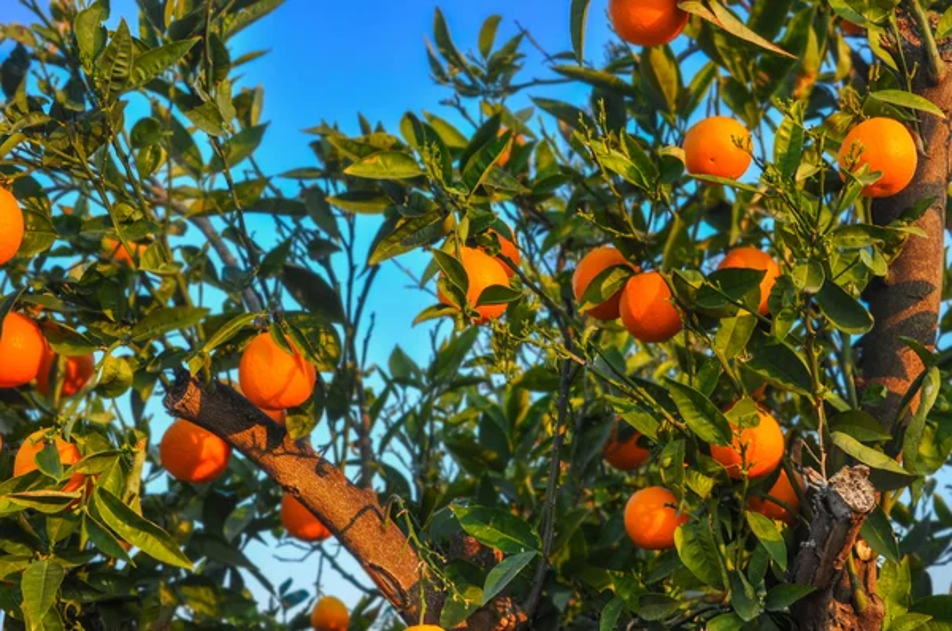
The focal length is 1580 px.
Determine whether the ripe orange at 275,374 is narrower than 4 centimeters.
No.
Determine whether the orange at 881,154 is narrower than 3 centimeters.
No.
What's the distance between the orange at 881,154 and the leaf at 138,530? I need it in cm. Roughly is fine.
The Euclidean distance from the orange at 881,154 to the leaf at 138,530 measures 73 centimeters.
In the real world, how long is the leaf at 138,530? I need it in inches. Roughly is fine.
The longest visible dimension of the leaf at 138,530 is 4 inches.
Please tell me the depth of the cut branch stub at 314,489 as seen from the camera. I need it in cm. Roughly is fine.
The depth of the cut branch stub at 314,489 is 152 centimeters.
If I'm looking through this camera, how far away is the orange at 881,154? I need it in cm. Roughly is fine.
Along the camera's viewing axis, the orange at 881,154 is 140 centimeters out.
